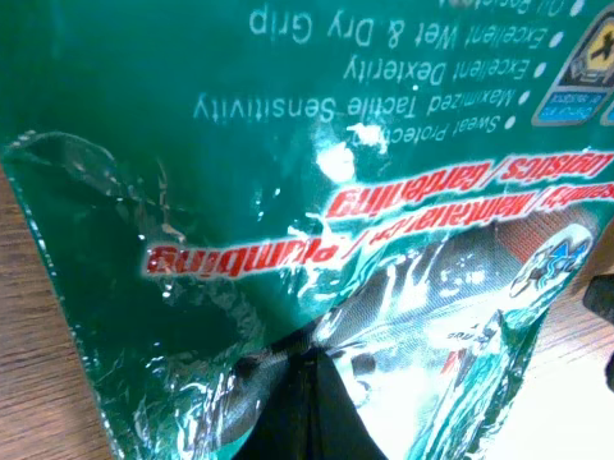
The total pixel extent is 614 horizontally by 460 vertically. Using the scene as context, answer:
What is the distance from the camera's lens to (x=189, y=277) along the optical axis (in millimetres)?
67

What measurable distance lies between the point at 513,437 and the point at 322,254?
221mm

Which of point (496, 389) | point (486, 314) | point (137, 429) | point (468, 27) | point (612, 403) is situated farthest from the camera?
point (612, 403)

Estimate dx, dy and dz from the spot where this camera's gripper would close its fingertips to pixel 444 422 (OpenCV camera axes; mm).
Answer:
(45, 30, 41)

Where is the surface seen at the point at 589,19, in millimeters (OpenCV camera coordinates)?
(47, -35, 68)

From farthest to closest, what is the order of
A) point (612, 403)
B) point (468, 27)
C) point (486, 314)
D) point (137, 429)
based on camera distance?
point (612, 403) → point (486, 314) → point (137, 429) → point (468, 27)

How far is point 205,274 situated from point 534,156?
0.066 metres

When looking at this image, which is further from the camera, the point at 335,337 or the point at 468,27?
the point at 335,337

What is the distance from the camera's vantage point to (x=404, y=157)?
0.068 meters

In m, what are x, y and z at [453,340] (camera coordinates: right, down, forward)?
(0.040, 0.030, 0.112)

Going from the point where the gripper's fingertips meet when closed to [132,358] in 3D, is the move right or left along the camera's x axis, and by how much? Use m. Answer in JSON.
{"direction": "left", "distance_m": 0.031}

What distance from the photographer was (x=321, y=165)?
0.064 meters

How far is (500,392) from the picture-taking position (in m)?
0.145

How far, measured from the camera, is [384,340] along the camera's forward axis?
9.9cm

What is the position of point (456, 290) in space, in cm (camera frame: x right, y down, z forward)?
(3.6, 1.5, 9.9)

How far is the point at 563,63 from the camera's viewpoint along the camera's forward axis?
69mm

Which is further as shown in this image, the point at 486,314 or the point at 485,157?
the point at 486,314

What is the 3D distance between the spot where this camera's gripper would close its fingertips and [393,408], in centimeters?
3.8

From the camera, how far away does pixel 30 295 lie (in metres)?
0.066

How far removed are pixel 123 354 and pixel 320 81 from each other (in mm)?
56

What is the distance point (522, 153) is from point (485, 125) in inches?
0.54

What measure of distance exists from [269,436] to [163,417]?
0.105ft

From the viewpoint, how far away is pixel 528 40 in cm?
6.4

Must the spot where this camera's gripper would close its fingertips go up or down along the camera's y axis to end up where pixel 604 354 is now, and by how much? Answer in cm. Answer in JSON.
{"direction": "down", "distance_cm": 4.0}

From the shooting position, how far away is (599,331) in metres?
0.216
